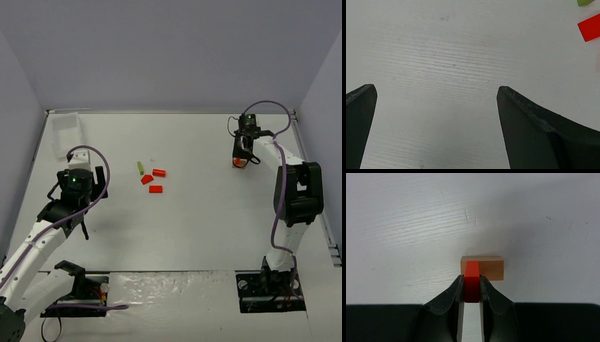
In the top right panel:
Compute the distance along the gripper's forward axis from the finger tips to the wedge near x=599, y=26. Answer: 135 millimetres
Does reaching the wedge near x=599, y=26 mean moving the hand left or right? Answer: right
